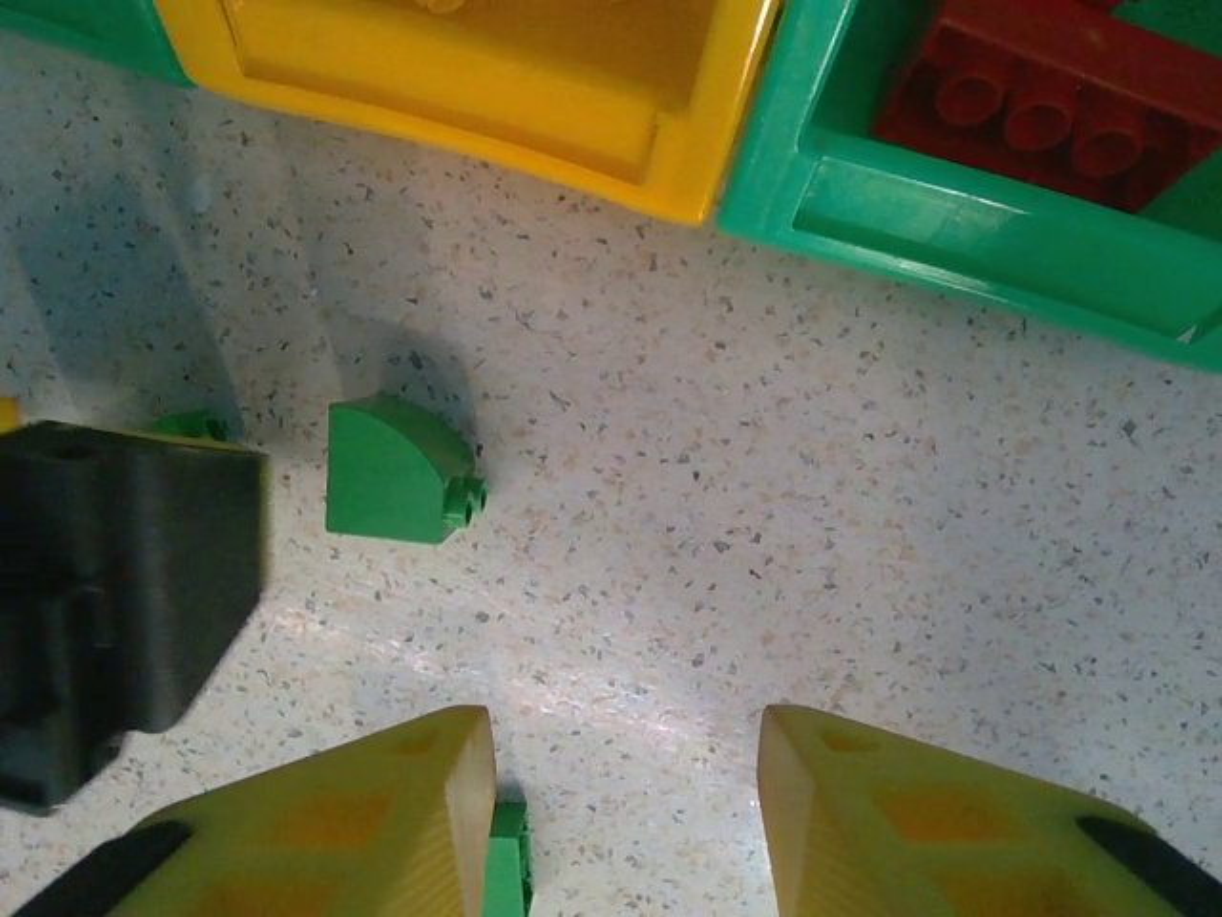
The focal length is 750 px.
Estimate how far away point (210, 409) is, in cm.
21.0
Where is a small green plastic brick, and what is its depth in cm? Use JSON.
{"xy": [401, 469], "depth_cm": 17.6}
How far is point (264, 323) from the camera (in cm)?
20.4
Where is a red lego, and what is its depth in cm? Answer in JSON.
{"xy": [1051, 94], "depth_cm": 15.2}
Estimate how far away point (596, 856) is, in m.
0.225
